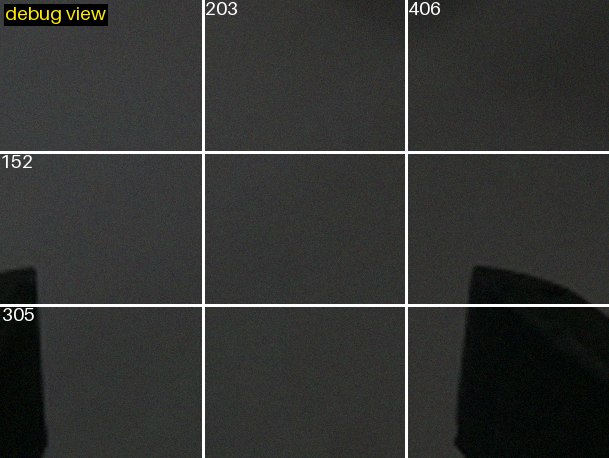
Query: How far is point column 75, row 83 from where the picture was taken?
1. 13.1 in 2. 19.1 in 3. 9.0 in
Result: 3. 9.0 in
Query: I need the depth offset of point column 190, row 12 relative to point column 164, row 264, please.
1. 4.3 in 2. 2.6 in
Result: 2. 2.6 in
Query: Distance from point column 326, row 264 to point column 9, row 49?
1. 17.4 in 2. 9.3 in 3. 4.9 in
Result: 3. 4.9 in
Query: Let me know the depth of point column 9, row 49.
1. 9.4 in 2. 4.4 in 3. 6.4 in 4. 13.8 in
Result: 1. 9.4 in
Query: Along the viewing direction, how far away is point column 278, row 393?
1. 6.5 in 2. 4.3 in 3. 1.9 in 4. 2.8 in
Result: 1. 6.5 in
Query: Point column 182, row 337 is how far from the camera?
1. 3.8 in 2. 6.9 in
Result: 2. 6.9 in
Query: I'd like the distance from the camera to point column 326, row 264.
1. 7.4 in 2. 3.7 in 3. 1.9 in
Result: 1. 7.4 in
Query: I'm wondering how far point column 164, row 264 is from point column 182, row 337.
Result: 0.8 in
